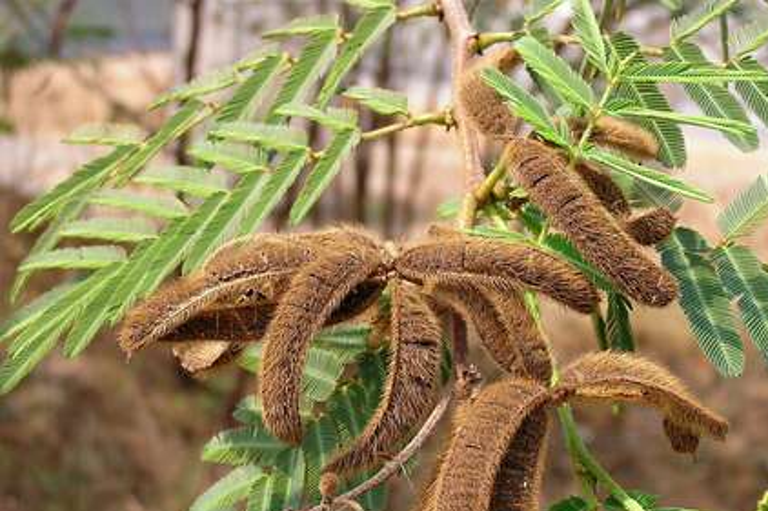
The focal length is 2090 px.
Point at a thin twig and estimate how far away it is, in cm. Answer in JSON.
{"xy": [384, 473], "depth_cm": 56.3}
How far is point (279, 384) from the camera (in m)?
0.547
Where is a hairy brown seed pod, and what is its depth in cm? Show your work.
Location: (228, 282)
Opposite edges: (119, 335), (359, 233)
Size in the image = √((359 - 119)² + (335 - 233)²) = 261 px
Actual size ≈ 7.1 cm
Distance from the camera = focal length × actual size / size in the image = 2090 × 7.1 / 261 = 56.9 cm
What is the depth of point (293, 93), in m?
0.720
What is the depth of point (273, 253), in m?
0.562
